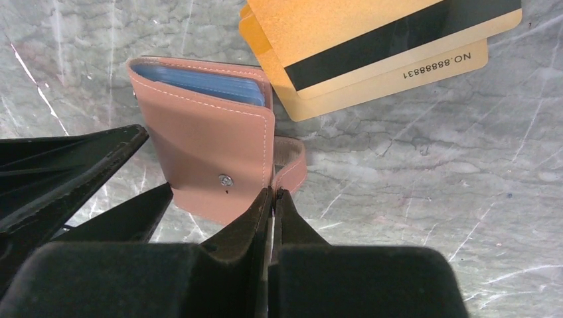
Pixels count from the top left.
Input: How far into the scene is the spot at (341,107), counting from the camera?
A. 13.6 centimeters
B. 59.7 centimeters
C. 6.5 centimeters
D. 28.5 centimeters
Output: A
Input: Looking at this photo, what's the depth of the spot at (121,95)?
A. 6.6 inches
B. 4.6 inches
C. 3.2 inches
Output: A
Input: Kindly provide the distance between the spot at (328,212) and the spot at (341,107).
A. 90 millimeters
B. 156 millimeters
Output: A
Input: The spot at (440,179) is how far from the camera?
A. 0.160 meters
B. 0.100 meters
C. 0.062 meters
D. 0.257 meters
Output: A
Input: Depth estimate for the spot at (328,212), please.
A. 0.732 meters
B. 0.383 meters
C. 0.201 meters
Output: C
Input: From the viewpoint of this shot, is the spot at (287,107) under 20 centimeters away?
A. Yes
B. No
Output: A
